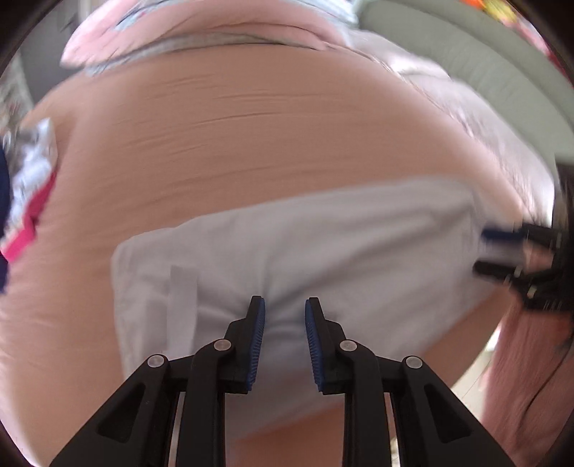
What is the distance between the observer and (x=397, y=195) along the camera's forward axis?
169 millimetres

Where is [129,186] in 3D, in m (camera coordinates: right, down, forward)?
(-0.136, -0.051, 0.155)

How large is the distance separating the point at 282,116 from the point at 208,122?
0.083 m

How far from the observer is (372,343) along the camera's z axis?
0.123 metres

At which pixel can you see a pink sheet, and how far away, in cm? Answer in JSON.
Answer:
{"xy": [250, 136], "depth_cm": 19.7}

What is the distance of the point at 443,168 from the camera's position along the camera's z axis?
0.235 m

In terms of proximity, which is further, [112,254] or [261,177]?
[261,177]

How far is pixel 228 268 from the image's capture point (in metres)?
0.131

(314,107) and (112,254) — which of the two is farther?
(314,107)

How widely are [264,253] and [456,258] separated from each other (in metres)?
0.169

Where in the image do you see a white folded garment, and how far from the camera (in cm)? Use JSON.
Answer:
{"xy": [323, 244], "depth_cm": 14.3}

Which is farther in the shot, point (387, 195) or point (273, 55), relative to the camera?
point (273, 55)

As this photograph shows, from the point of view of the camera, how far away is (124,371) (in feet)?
0.309

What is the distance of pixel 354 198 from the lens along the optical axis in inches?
6.48

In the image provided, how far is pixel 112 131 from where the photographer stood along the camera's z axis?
7.41 inches

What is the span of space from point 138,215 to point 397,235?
19.9cm

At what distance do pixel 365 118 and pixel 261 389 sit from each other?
0.314m

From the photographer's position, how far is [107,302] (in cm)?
11.2

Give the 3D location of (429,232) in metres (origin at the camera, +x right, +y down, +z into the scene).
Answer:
(0.123, -0.010, 0.158)
